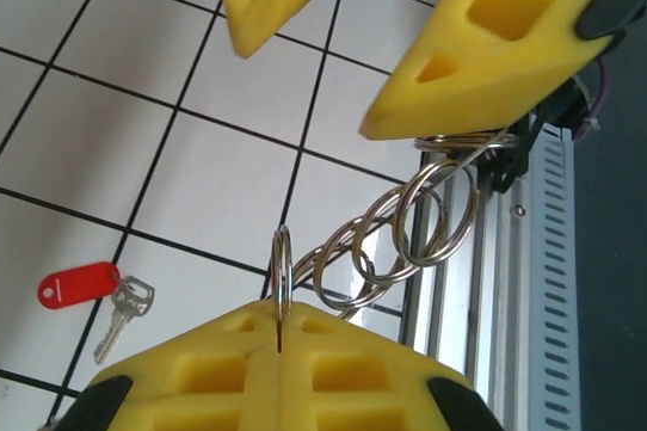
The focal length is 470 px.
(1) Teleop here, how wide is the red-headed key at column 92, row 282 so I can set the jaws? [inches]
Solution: About 0.8 inches.
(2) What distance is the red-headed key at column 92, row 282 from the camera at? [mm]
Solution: I'd say 296 millimeters.
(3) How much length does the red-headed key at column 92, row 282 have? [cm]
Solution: Probably 4.8 centimeters.
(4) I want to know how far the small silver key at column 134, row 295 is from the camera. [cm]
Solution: The camera is 29.8 centimeters from the small silver key at column 134, row 295.
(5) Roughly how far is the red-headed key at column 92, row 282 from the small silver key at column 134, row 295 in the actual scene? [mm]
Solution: Close to 27 millimeters.
